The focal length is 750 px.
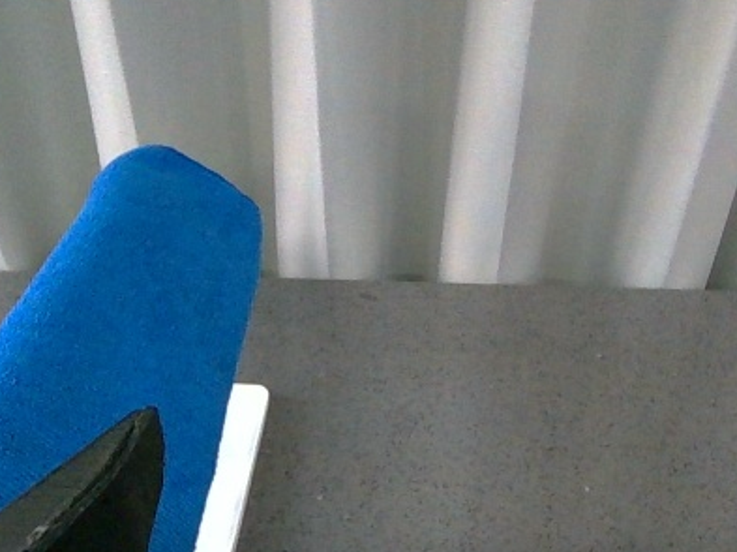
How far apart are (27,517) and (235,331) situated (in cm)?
32.1

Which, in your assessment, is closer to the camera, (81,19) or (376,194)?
(81,19)

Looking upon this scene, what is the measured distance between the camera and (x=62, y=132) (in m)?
0.636

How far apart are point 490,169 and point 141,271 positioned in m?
0.323

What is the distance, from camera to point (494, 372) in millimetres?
553

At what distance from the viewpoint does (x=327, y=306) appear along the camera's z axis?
2.076 feet

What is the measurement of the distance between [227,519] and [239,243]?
0.160 meters

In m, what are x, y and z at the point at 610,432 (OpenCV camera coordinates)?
(0.163, 0.105, 0.497)

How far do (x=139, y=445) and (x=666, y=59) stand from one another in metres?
0.582

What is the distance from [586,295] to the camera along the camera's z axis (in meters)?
0.658

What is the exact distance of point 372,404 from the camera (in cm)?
52.1

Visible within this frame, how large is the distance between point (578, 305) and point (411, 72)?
0.243 m

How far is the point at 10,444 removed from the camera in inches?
10.07

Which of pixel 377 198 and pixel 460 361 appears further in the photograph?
pixel 377 198

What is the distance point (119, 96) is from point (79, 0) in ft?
0.231

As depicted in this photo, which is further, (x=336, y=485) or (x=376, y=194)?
(x=376, y=194)

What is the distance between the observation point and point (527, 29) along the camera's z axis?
54.2 cm

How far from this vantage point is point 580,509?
0.440 m

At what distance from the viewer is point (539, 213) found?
2.119 ft

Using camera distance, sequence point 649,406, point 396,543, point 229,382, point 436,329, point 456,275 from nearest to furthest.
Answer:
point 229,382, point 396,543, point 649,406, point 436,329, point 456,275

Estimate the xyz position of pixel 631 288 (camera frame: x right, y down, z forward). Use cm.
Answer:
(23.8, 1.1, 67.0)

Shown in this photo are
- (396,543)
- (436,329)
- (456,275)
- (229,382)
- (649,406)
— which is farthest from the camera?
(456,275)

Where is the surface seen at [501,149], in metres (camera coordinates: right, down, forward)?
(0.105, -0.100, 0.590)
